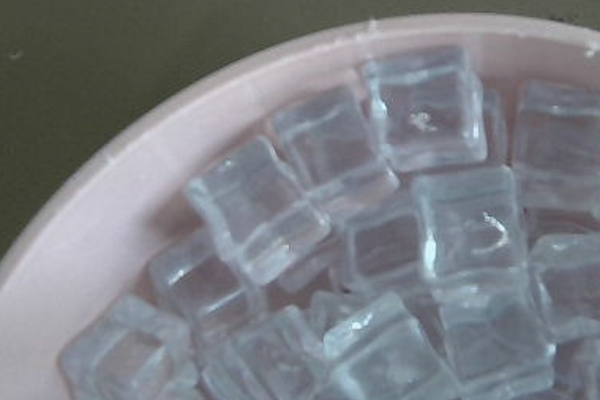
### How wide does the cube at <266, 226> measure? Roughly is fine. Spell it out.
two centimetres

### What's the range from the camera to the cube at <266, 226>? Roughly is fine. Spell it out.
sixteen centimetres

